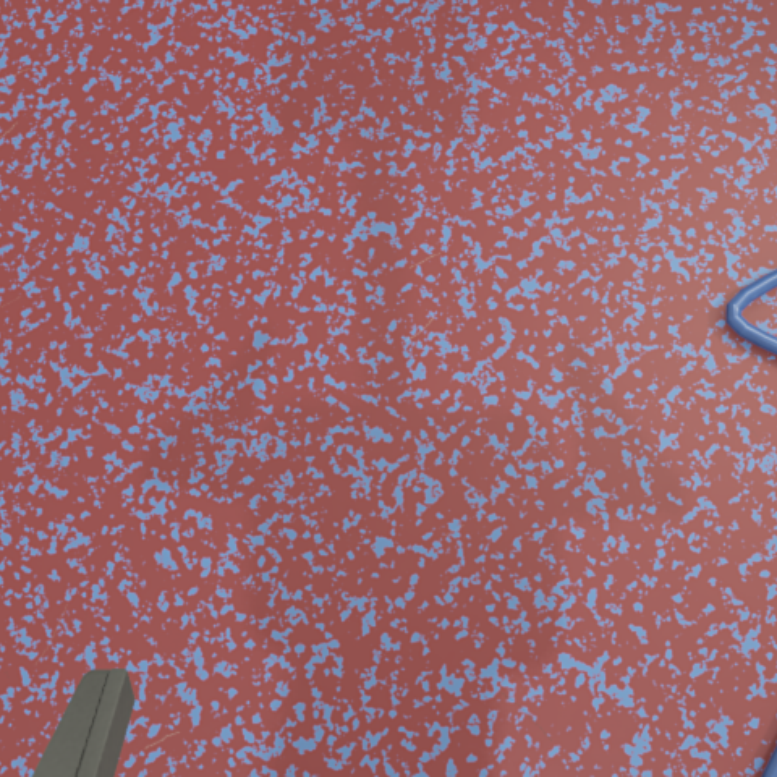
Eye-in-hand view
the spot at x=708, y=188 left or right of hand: Right
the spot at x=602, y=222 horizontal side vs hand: Right
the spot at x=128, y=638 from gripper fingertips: 217 millimetres
